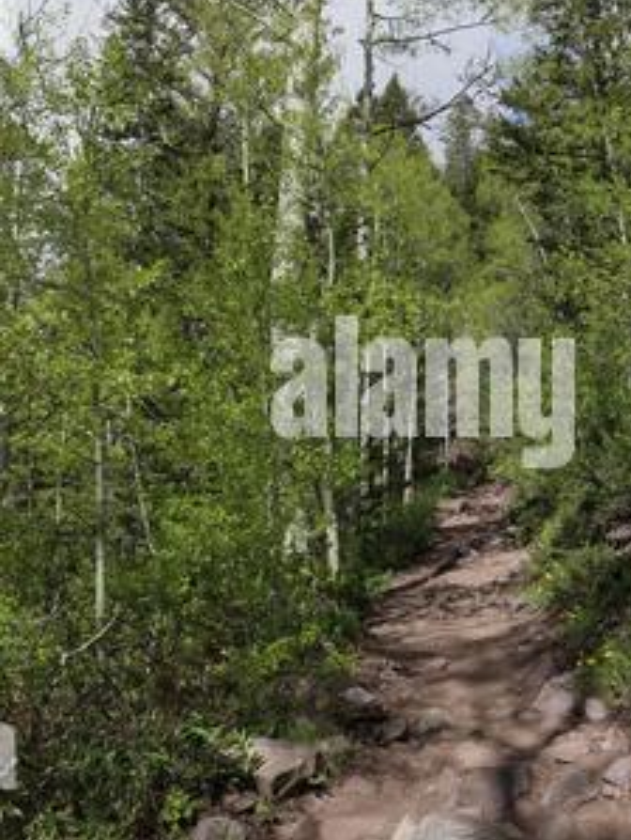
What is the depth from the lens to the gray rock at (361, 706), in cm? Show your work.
Edges: (341, 704), (384, 705)
Real size parallel to the image plane ≈ 33.0 cm
Apparent size = √((384 - 341)² + (705 - 704)²) = 43 px
Focal length ≈ 810 px
Distance from the camera = focal length · real size / apparent size = 810 · 33.0 / 43 = 621.6 cm
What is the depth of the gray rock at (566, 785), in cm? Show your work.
Edges: (541, 800), (597, 785)
Real size parallel to the image plane ≈ 35.2 cm
Apparent size = √((597 - 541)² + (800 - 785)²) = 58 px
Distance from the camera = focal length · real size / apparent size = 810 · 35.2 / 58 = 491.6 cm
